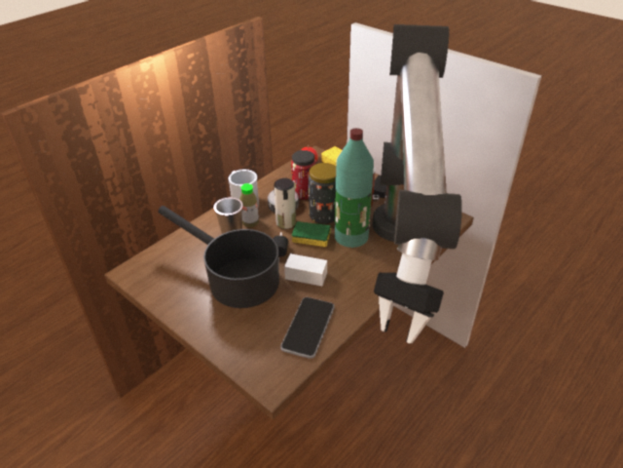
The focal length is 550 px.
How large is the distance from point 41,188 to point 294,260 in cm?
65.2

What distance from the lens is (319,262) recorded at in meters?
1.30

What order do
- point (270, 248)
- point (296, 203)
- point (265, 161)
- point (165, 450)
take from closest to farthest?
point (270, 248) < point (296, 203) < point (165, 450) < point (265, 161)

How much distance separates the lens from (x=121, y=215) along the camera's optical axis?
5.171 feet

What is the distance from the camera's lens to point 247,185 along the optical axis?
4.634 feet

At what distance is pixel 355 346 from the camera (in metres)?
2.08

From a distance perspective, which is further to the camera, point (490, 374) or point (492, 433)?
point (490, 374)

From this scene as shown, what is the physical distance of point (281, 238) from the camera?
4.519 ft

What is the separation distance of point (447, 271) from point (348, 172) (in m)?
0.83

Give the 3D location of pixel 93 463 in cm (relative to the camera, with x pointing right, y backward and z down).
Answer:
(-69.1, -173.9, 72.8)

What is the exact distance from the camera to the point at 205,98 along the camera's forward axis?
1.63 metres

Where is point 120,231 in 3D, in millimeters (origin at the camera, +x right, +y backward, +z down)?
(-558, -1598, -7)

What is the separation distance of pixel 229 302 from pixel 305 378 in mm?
261

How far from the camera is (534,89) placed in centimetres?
139.3

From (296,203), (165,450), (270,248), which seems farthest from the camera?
(165,450)

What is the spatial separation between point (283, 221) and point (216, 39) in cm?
57.5

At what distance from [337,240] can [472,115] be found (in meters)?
0.54

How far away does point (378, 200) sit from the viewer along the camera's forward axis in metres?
1.55

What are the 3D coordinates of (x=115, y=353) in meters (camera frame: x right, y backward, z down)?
(-0.645, -1.800, 0.392)

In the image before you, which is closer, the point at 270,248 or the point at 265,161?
the point at 270,248

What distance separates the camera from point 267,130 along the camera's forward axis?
74.92 inches

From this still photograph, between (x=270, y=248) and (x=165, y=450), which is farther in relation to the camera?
(x=165, y=450)

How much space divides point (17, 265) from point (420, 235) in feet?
6.86
